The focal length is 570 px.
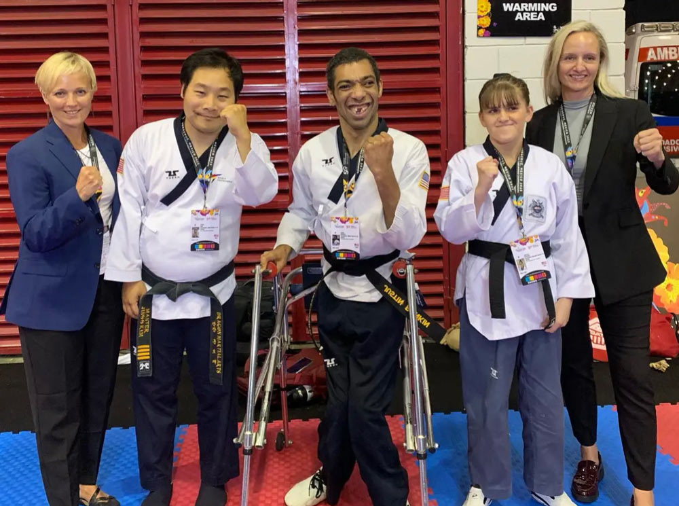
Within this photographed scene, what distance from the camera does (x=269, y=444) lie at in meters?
3.19

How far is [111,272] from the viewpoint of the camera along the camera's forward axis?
239cm

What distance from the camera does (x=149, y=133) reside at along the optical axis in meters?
2.46

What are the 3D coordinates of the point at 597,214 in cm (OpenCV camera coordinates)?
(113, -17, 249)

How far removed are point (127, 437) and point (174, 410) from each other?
972mm

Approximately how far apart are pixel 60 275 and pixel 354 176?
1.30 m

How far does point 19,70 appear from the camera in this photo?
14.9 ft

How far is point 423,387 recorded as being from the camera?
236 cm

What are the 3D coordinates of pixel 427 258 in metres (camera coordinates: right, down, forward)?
(0.75, 0.05, 4.82)

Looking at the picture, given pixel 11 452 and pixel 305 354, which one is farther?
pixel 305 354

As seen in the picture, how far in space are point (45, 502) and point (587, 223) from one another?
2.79 metres

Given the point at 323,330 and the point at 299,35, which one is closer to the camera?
the point at 323,330

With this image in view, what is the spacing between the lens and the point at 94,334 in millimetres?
2531

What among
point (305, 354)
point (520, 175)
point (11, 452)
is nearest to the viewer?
point (520, 175)

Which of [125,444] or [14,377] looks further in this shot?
[14,377]

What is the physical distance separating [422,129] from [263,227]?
155cm

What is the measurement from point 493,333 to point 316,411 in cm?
165

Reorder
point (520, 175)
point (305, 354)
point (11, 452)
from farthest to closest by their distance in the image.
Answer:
point (305, 354)
point (11, 452)
point (520, 175)

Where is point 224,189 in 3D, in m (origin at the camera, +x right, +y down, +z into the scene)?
(-0.49, -0.27, 2.43)

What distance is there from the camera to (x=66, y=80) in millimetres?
2365

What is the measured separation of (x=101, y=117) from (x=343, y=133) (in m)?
2.94

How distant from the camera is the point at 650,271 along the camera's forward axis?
2475mm

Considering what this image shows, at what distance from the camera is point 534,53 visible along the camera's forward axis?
179 inches
